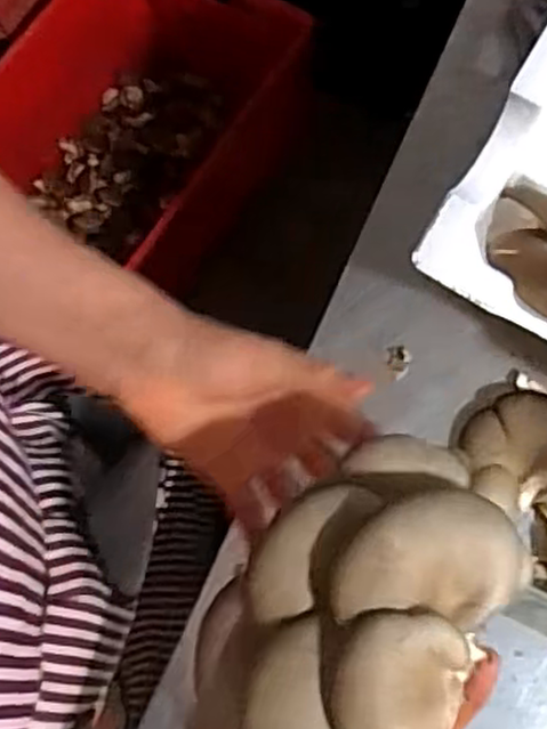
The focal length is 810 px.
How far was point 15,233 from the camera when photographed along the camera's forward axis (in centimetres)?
43.9

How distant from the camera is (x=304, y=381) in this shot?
413 mm

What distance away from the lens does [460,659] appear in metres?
0.330

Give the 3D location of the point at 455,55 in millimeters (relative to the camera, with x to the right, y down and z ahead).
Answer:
(174, -300, 736)

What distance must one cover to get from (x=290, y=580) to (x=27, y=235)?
0.226 metres

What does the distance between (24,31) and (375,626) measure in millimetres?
1374

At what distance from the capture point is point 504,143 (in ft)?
1.833

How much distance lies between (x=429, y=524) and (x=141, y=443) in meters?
0.304

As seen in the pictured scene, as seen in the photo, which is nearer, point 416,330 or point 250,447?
point 250,447

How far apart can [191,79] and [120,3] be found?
0.564ft

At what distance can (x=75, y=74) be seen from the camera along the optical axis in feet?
4.873

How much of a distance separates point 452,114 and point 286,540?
0.502 metres

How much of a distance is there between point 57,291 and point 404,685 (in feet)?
0.843

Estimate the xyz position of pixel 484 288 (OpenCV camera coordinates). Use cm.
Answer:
(14.7, -5.4, 54.4)

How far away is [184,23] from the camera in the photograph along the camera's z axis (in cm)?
136.5

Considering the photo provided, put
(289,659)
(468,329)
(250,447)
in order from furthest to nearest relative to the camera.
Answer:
(468,329), (250,447), (289,659)

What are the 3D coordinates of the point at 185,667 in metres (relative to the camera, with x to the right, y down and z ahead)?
(-0.063, 0.230, 0.675)

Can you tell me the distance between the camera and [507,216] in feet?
1.972

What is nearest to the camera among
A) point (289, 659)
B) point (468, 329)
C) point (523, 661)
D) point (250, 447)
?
point (289, 659)

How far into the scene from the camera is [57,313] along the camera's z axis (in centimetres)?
43.8

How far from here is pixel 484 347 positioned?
66.9 cm

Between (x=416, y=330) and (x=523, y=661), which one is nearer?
(x=523, y=661)
